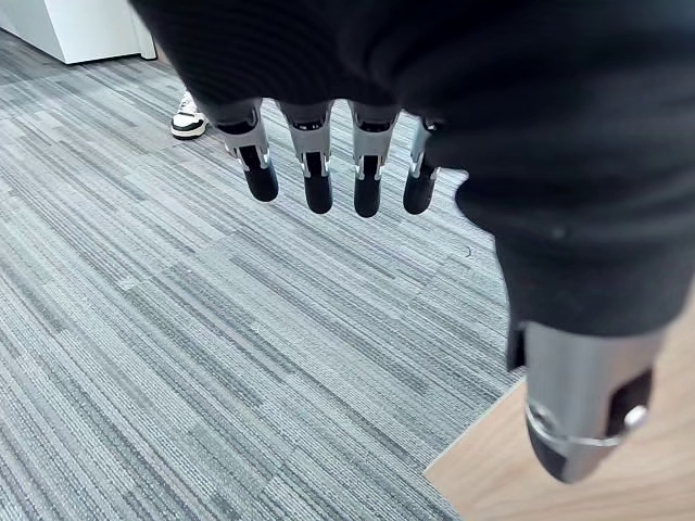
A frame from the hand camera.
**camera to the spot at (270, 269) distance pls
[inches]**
30.1 inches

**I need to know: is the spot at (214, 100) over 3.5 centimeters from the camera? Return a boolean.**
true

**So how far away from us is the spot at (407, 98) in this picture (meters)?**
0.053 meters

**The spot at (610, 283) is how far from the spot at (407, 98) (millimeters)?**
41 millimeters

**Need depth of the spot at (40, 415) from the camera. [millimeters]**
488 millimeters

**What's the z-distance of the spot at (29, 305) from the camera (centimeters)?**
61.5 centimeters

